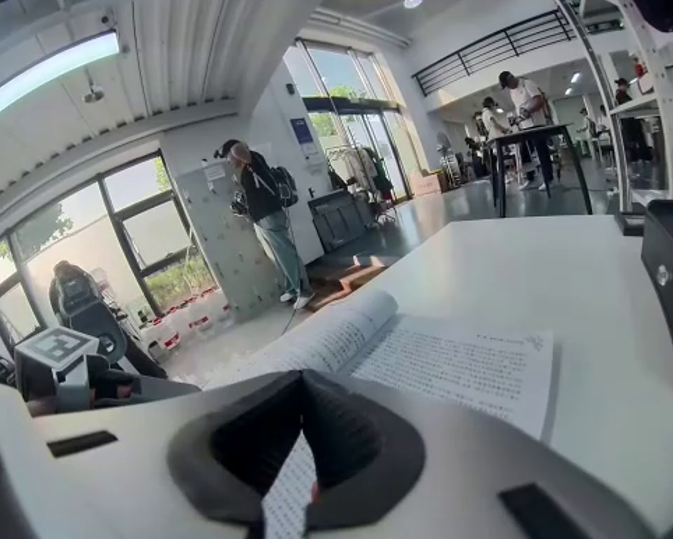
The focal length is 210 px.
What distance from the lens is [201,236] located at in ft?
6.45

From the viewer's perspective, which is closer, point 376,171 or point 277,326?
point 277,326

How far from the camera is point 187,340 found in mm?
2042

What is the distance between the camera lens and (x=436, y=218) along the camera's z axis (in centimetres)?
264.5

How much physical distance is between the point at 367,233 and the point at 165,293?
3.00 metres

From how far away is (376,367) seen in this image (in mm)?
194

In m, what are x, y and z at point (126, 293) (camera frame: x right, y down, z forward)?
(-2.721, 0.332, 1.947)

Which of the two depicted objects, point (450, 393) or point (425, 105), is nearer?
point (450, 393)

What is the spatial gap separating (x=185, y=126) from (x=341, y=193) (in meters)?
2.38

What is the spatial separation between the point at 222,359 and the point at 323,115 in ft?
14.39

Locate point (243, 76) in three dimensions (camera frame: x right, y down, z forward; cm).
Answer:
(-104.1, -239.6, 187.5)

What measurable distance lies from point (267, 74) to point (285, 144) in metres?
1.10

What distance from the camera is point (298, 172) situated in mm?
2989

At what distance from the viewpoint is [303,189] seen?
9.988 ft

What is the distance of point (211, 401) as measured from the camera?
0.217 feet

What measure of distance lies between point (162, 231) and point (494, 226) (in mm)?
3261

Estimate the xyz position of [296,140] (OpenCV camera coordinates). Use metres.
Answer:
(-0.572, -2.036, 2.967)

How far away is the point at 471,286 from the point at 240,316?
2428 millimetres

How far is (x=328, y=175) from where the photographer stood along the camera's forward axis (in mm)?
3328

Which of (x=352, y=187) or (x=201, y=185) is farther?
(x=352, y=187)

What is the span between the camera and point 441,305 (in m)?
0.26

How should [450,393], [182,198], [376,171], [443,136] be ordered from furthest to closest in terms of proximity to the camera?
[443,136], [376,171], [182,198], [450,393]

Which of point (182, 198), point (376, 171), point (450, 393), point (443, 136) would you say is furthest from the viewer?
point (443, 136)
